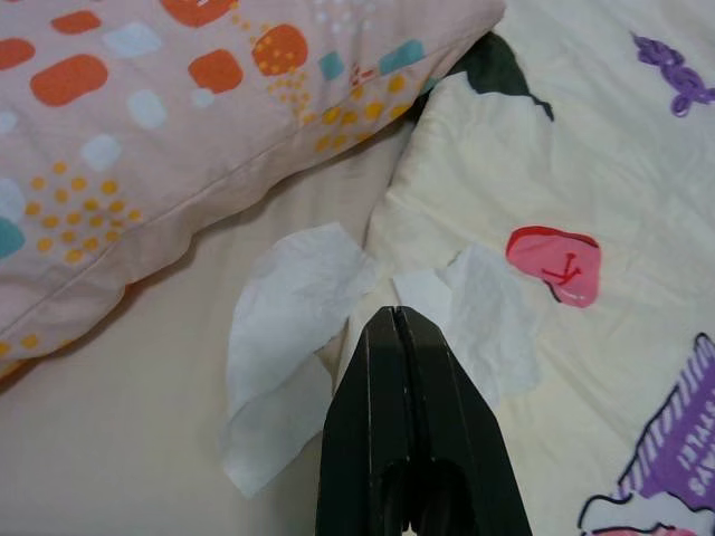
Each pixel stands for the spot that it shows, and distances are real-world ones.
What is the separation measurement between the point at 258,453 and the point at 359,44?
27.6 centimetres

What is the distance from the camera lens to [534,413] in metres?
0.274

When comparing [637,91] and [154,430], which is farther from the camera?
[637,91]

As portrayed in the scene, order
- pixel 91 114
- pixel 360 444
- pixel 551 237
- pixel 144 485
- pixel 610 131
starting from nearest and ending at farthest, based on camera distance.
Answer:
pixel 360 444 < pixel 91 114 < pixel 144 485 < pixel 551 237 < pixel 610 131

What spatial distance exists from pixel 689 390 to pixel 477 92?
0.259 meters

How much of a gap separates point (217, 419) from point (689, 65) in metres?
0.555

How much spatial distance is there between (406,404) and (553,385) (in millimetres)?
243

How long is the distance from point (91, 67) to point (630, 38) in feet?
1.632

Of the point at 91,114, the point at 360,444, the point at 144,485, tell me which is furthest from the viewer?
the point at 144,485

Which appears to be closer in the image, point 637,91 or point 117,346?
point 117,346

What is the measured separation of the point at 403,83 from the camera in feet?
1.088

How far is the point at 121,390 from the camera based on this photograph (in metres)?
0.305

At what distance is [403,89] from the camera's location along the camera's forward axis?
336mm

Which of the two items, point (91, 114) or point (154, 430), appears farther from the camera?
point (154, 430)

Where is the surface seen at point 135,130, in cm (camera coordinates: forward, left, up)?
(25.4, 12.6, 7.7)

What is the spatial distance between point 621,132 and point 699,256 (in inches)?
4.91

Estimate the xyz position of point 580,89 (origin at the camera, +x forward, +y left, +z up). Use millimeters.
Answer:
(411, -204, 162)

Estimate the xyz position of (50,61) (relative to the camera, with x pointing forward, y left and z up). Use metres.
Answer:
(0.246, 0.169, 0.112)

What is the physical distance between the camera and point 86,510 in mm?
283

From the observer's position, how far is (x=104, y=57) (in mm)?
253

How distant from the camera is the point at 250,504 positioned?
0.935ft

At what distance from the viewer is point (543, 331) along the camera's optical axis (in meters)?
0.298

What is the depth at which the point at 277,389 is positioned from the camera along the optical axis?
0.291m
